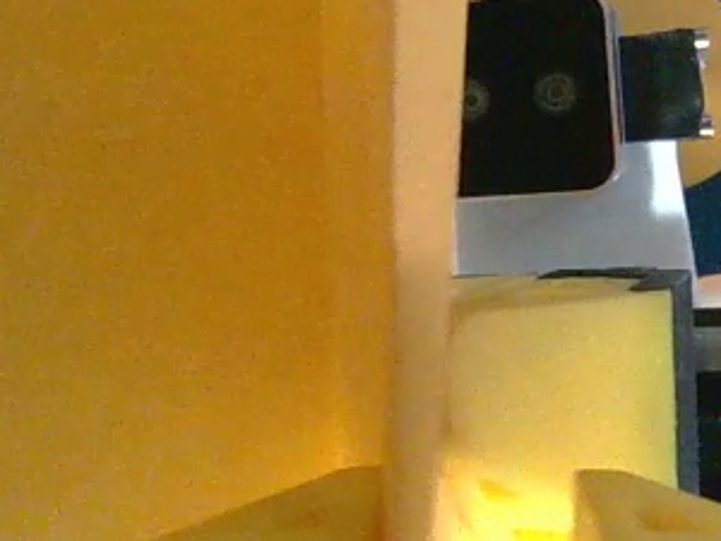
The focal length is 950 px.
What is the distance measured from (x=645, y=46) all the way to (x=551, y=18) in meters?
0.02

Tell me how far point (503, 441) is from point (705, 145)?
650mm

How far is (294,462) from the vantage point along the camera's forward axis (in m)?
0.14

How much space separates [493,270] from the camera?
202 millimetres

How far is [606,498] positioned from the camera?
8.3cm

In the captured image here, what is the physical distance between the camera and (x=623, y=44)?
18.6 cm

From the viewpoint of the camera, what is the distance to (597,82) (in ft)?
0.60

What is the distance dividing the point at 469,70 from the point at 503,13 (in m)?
0.01

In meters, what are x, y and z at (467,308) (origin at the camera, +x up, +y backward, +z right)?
(-0.004, -0.113, 0.013)

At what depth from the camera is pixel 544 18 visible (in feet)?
0.61

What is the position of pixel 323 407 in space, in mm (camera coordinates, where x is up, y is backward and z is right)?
(-19, -141, -5)

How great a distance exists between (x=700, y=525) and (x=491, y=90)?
12.8 centimetres

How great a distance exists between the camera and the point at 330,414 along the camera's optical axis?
140 millimetres

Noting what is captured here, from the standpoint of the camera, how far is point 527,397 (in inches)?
4.41

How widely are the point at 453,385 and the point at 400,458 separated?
0.088 feet

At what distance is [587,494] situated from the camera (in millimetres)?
84

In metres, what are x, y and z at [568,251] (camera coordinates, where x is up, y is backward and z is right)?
(0.004, -0.195, 0.043)

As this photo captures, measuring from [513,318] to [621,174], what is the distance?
8.9 cm
